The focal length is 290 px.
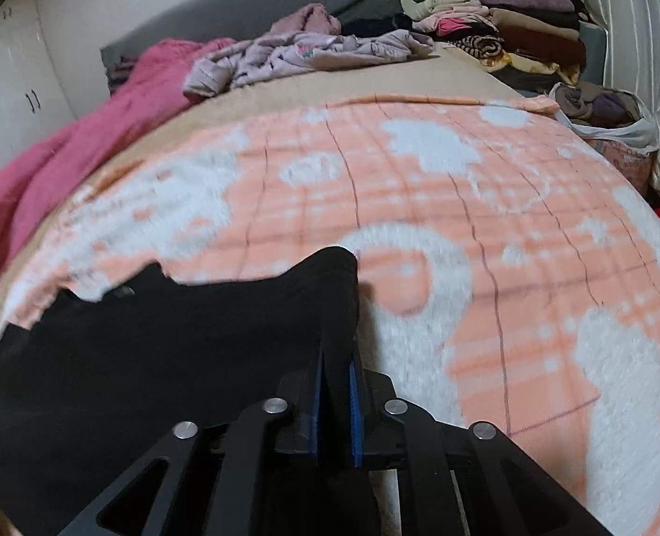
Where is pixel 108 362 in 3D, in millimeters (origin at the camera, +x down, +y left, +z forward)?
(59, 142, 137)

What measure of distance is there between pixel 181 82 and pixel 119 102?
226 millimetres

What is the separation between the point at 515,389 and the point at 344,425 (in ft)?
0.28

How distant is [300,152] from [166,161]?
233 millimetres

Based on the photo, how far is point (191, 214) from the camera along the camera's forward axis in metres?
0.25

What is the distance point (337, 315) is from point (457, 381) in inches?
2.58

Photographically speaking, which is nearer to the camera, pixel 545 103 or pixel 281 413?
pixel 281 413

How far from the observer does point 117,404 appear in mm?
116

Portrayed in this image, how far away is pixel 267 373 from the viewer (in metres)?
0.12

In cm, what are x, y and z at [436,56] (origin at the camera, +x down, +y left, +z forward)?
(-60.1, -29.4, 61.2)

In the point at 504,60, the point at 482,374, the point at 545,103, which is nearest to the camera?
the point at 482,374

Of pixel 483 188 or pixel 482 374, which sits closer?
pixel 482 374

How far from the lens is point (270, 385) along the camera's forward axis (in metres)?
0.11

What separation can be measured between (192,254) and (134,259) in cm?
7.6

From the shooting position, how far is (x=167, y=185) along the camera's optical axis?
1.000 feet

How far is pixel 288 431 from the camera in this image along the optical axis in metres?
0.07

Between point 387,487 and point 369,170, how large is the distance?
23.5cm

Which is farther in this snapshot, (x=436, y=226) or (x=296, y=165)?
(x=296, y=165)

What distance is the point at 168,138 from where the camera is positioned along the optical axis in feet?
1.63

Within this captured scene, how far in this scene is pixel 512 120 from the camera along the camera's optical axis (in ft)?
0.97

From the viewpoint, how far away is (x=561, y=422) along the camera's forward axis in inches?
3.46

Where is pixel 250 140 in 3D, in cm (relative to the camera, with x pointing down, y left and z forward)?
(-16.7, 10.5, 34.3)

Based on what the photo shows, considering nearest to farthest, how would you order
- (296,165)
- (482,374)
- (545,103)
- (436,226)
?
(482,374) < (436,226) < (296,165) < (545,103)
